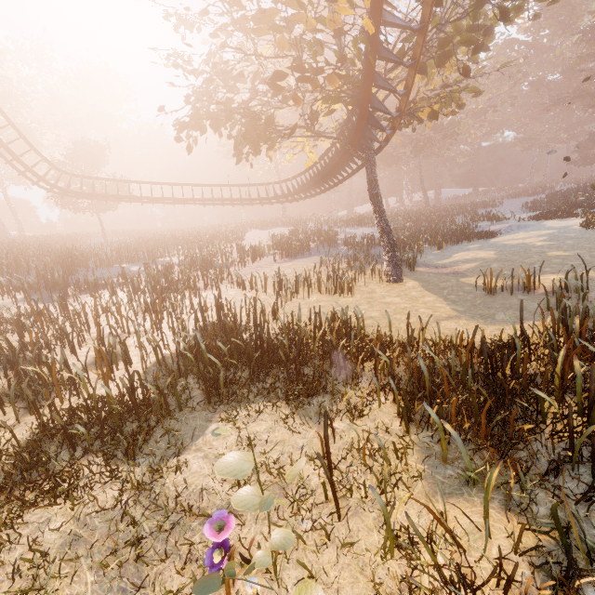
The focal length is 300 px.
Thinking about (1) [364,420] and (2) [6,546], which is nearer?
(2) [6,546]

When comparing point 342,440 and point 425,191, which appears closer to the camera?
point 342,440

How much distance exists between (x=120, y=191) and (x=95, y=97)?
34.9 metres

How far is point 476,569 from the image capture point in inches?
124

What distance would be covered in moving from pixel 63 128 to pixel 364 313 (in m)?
63.8

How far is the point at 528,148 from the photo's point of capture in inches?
2611

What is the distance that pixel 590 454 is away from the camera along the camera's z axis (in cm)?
439

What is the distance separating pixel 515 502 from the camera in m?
3.88

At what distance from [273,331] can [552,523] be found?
798cm

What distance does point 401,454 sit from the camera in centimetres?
518

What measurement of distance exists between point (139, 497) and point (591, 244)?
2102 centimetres

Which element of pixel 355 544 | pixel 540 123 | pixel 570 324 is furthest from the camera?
pixel 540 123

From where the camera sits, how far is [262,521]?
452cm

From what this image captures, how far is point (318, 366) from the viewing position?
7973 mm

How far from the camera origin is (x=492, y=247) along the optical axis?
63.7 ft

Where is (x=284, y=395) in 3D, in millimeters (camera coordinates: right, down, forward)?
(-308, 2403, 7289)

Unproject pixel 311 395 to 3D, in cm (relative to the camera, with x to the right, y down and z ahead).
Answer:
(34, 229, 694)

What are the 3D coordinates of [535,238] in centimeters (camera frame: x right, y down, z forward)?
(1531, -380, 1917)

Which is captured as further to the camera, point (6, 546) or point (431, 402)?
point (431, 402)

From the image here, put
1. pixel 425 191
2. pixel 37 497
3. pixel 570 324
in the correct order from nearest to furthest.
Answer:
pixel 37 497
pixel 570 324
pixel 425 191

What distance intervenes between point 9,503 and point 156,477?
87.4 inches

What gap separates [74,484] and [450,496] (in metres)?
5.89

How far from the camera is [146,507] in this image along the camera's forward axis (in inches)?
190
